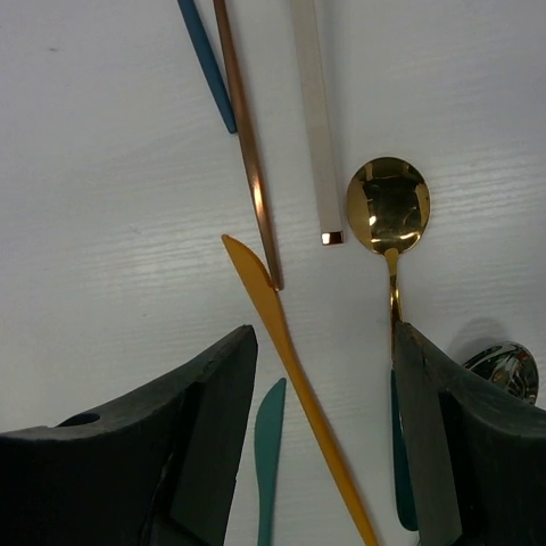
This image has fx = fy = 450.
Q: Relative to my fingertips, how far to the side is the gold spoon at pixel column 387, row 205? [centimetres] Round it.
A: 3 centimetres right
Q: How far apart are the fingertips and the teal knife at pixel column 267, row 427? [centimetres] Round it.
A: 11 centimetres
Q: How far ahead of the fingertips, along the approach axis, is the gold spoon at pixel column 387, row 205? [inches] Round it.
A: 3 inches
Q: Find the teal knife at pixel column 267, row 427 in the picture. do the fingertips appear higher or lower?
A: higher
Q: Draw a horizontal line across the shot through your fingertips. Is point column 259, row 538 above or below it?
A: below
